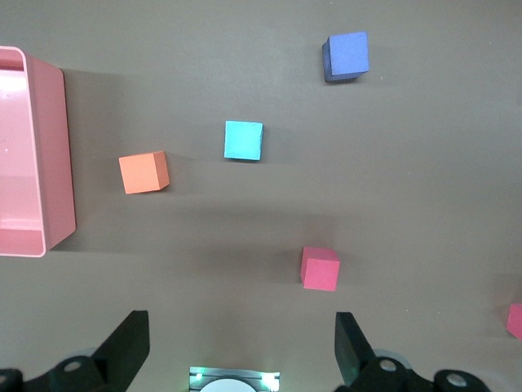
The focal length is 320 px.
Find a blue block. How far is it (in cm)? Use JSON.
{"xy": [345, 51], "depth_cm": 48.7}
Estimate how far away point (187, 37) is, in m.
0.538
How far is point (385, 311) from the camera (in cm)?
64.9
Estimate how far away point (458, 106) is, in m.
0.564
